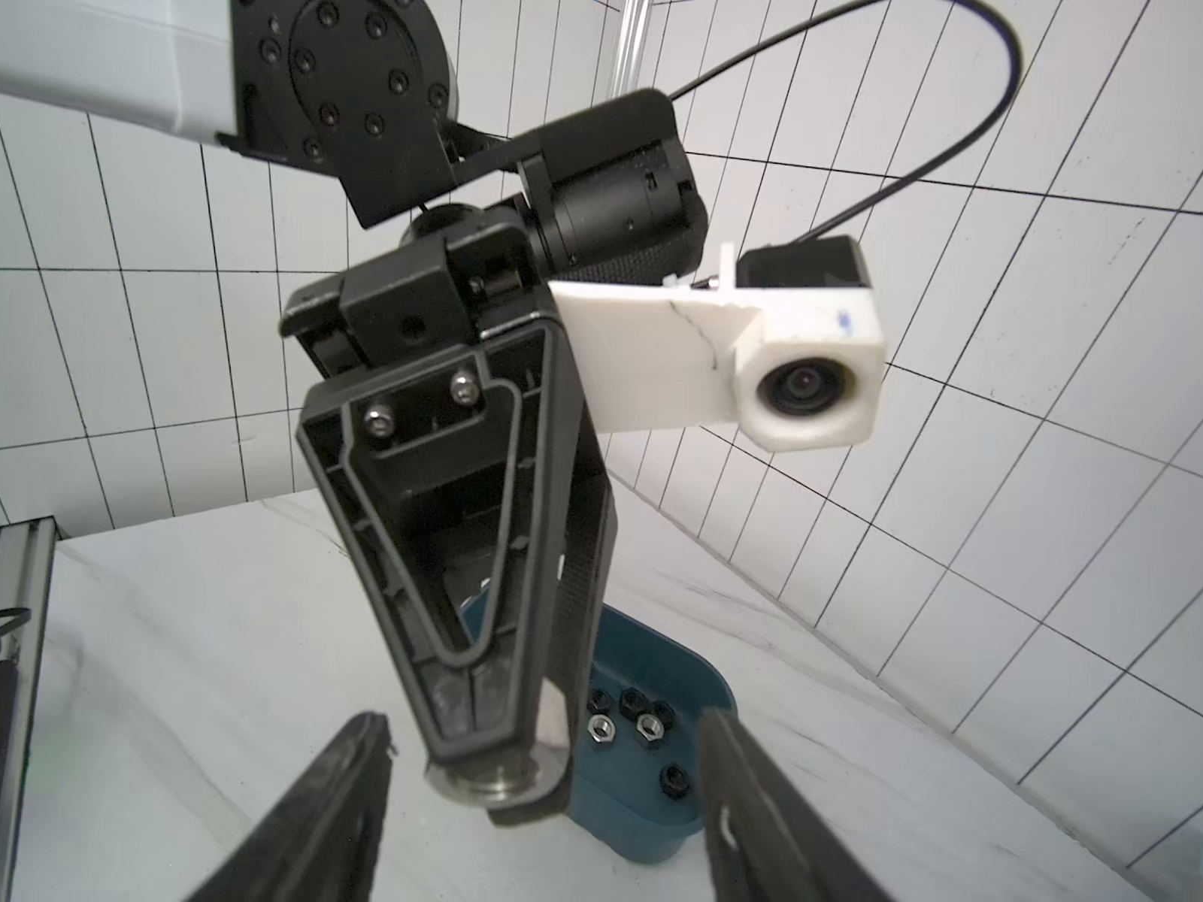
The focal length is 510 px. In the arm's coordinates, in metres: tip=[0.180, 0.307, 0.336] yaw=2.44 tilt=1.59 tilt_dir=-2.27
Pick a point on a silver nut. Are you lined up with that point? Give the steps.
Silver nut: at (649, 727)
Going straight down, the gripper lands at: (546, 739)
Offset right in the image ≈ 0.149 m
Offset up in the image ≈ 0.257 m
Image right, in the arm's axes = (cos(yaw), sin(yaw)) = (cos(2.44), sin(2.44)) = (-0.764, 0.645)
Image up, in the arm's axes = (-sin(yaw), cos(yaw)) = (-0.645, -0.764)
Move = offset right · image right + offset up · image up = 0.149 · (-0.764, 0.645) + 0.257 · (-0.645, -0.764) = (-0.280, -0.100) m
Goal = tip + move = (0.180, 0.307) + (-0.280, -0.100) = (-0.100, 0.207) m
Distance to move = √((-0.280)² + (-0.100)²) = 0.297 m
Lined up (within 0.02 m)? 0.297 ≥ 0.02, so no
